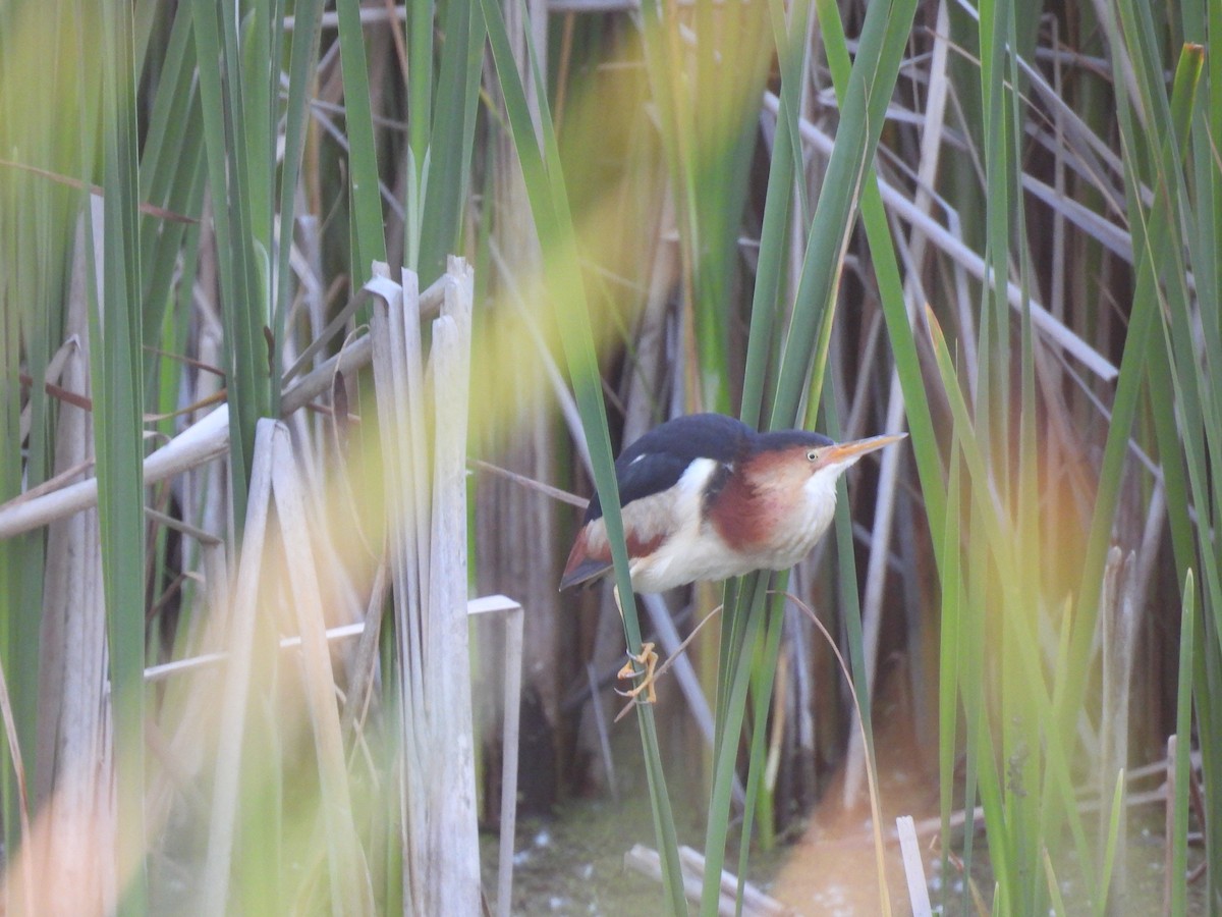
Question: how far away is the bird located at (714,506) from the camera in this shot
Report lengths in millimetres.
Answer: 1044

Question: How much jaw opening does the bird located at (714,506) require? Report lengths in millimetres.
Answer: 95

